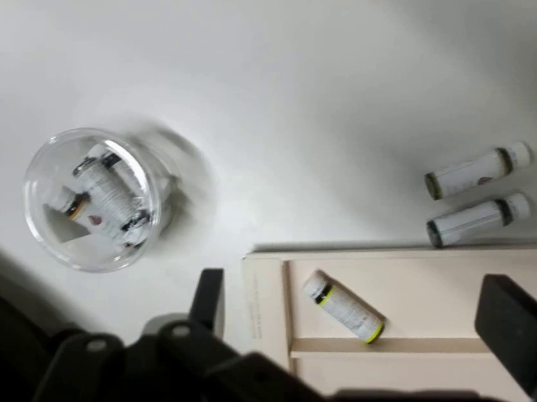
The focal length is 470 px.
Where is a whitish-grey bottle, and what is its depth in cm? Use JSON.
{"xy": [351, 312], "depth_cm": 41.6}
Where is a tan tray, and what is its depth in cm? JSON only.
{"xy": [263, 303], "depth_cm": 42.2}
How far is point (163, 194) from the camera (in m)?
0.420
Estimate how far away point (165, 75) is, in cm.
42.7
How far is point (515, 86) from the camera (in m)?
0.387
